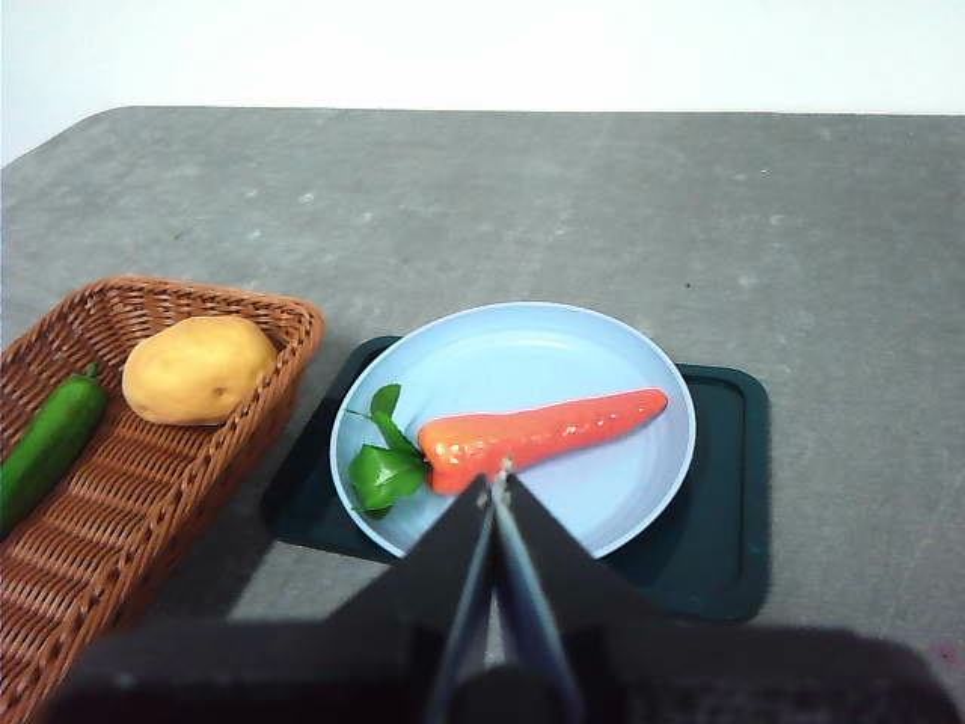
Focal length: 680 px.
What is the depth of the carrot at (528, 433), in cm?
37.7
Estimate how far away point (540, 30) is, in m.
0.681
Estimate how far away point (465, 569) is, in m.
0.091
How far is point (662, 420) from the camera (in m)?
0.379
